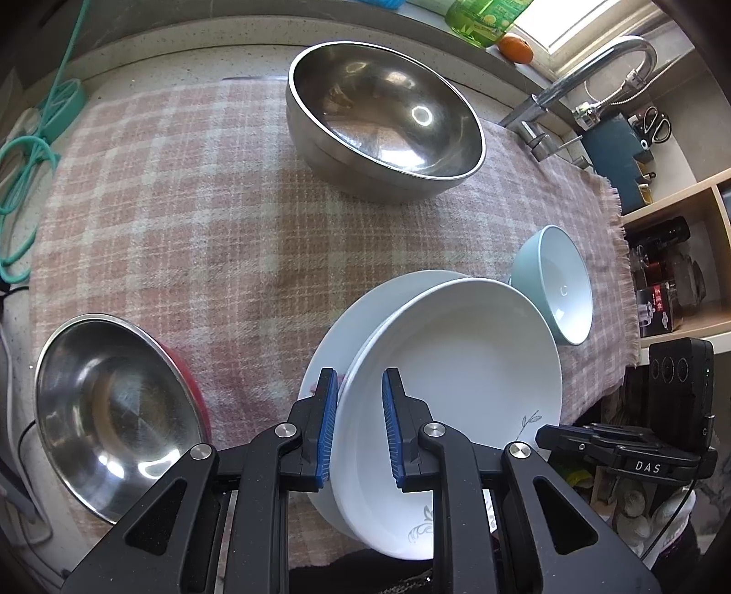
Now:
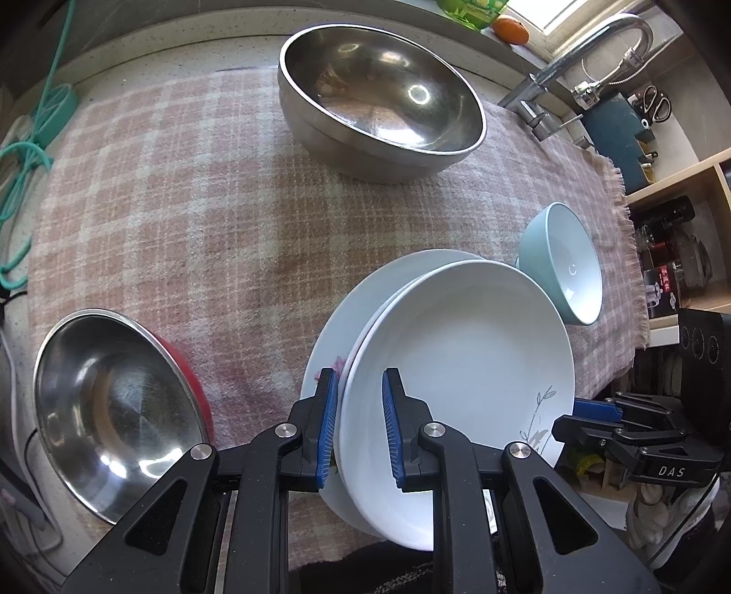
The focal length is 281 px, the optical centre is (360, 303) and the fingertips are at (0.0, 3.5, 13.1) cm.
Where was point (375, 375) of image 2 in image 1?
[370, 386]
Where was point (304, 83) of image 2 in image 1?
[310, 100]
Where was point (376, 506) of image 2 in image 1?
[361, 515]
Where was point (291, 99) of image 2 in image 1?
[297, 116]
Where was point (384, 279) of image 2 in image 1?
[382, 296]
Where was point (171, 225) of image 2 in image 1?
[175, 233]
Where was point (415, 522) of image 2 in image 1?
[395, 532]
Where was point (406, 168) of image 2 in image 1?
[406, 191]
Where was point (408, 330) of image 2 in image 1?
[405, 344]
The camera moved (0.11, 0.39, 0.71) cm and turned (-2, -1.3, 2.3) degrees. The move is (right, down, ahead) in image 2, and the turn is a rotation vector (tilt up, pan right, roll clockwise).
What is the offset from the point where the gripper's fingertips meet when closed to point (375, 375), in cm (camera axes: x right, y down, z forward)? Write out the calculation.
Match in image 1: (370, 386)
Lens distortion: small
Corrected for the turn = (370, 386) rotated by (2, 1.3, -2.3) degrees = (379, 375)
Parallax in x = 379 − 375 = 4 px, too small to triangulate
Depth by eye ≈ 13.0 cm
Right of the camera = (x − centre x) × depth / focal length = (375 − 360) × 13.0 / 281 = 0.7 cm
Down from the camera = (y − centre y) × depth / focal length = (375 − 303) × 13.0 / 281 = 3.3 cm
Offset = (right, down, depth) − fingertips = (0.7, 3.3, 13.0) − (0.0, 3.5, 13.1) = (0.7, -0.2, -0.1) cm
Would closing now pinch that exact spot? yes
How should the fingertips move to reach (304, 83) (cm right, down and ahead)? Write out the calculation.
Match in image 1: (310, 100)
Lens distortion: too large to triangulate
Depth by eye ≈ 13.8 cm
Right of the camera ≈ -3.6 cm
Down from the camera ≈ -14.3 cm
Offset = (right, down, depth) − fingertips = (-3.6, -14.3, 13.8) − (0.0, 3.5, 13.1) = (-3.6, -17.8, 0.7) cm
Would closing now pinch that exact spot? no
